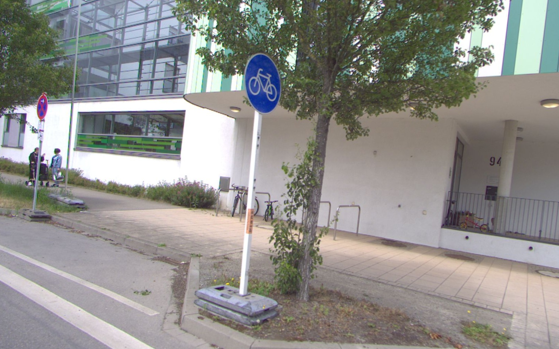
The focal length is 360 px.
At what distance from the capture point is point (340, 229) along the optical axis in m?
11.6

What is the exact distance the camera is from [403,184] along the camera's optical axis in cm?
1057

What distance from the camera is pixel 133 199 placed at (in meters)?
14.8

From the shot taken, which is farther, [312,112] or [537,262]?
[537,262]

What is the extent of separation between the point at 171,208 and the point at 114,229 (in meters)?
4.51

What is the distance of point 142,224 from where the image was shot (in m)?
9.19

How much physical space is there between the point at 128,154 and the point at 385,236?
13.7 meters

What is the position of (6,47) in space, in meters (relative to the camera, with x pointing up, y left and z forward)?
(3.15, 7.05, 10.16)

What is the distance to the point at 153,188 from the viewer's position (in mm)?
15031

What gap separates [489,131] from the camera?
10812mm

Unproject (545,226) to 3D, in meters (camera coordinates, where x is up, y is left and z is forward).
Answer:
(-1.62, -8.68, 11.08)

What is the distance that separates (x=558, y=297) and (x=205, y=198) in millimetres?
11062

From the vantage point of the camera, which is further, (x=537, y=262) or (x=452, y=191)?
(x=452, y=191)

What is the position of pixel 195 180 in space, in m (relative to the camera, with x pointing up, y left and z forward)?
(-0.27, 3.53, 15.64)

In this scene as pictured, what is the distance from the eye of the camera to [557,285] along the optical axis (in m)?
6.48

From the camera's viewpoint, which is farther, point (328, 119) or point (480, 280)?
point (480, 280)

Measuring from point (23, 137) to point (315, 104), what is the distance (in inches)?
1088

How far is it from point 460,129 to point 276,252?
7.20 m

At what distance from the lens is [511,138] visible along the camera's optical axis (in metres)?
9.18

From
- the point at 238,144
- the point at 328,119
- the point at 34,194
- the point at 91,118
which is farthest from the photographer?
the point at 91,118

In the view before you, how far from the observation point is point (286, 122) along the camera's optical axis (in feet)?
43.6

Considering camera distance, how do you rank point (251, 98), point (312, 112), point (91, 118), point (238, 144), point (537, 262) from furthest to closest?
point (91, 118) > point (238, 144) > point (537, 262) > point (312, 112) > point (251, 98)

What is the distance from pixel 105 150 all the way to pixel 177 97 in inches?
239
